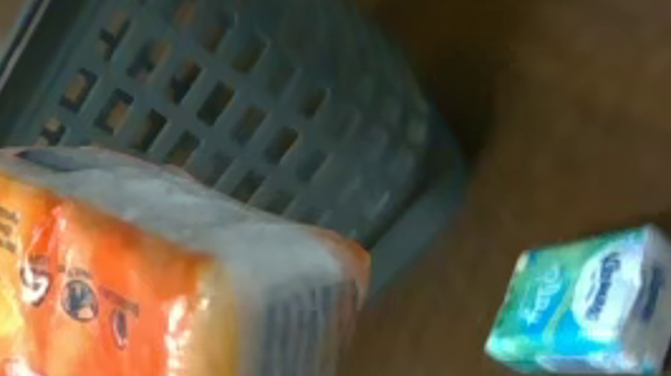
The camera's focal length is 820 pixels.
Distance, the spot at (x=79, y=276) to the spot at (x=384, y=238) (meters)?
Roughly 0.462m.
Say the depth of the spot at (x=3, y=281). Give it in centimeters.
Roughly 10.1cm.
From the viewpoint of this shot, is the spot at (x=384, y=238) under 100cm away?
yes
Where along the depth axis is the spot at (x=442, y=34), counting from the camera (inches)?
Approximately 29.1in.
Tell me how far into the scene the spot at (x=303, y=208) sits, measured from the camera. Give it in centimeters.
Approximately 51.5cm.
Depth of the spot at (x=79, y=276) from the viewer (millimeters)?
90mm or so.
